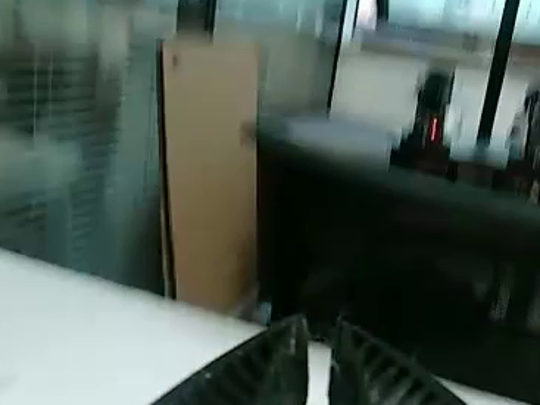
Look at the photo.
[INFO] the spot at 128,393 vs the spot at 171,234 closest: The spot at 128,393.
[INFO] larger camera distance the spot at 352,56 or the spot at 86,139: The spot at 352,56.
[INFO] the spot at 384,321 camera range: 79.6 centimeters.
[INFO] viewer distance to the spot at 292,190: 78.4 centimeters.
